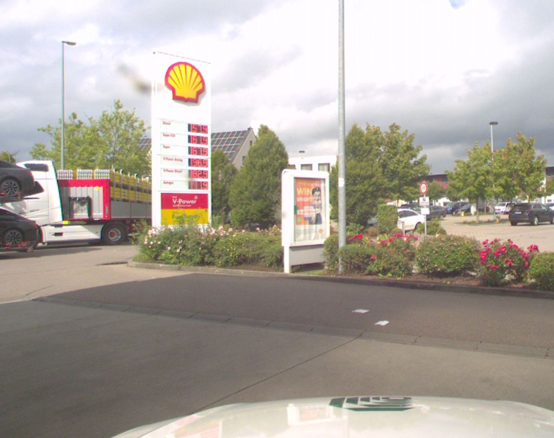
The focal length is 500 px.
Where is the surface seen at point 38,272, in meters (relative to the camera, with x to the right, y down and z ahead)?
(-6.81, 1.53, 16.33)

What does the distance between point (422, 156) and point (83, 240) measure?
1981 centimetres

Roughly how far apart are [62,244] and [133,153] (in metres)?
43.0

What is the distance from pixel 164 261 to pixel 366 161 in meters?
14.2

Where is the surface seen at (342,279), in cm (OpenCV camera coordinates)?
(151, 131, 1099)

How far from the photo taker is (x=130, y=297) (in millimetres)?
10166

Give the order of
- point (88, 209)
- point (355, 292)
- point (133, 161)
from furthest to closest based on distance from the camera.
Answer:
point (133, 161), point (88, 209), point (355, 292)

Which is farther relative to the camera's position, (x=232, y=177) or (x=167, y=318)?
(x=232, y=177)

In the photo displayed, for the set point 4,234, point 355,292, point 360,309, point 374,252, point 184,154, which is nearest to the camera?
point 360,309

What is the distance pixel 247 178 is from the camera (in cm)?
3428

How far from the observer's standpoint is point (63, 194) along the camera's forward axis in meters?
25.2

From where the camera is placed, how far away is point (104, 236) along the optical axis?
25882 millimetres

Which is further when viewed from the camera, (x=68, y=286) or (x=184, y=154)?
(x=184, y=154)

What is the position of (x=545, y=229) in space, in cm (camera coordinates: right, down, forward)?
(1596, 68, 2759)

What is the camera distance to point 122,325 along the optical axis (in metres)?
7.82

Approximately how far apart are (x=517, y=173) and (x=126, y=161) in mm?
45302

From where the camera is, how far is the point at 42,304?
1015 cm

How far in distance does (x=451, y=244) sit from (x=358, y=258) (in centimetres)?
237

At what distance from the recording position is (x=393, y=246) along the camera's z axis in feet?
36.7

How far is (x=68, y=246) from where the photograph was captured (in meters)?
26.7

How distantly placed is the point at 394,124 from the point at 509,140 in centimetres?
1312

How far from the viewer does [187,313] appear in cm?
845

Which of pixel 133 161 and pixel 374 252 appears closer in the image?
pixel 374 252
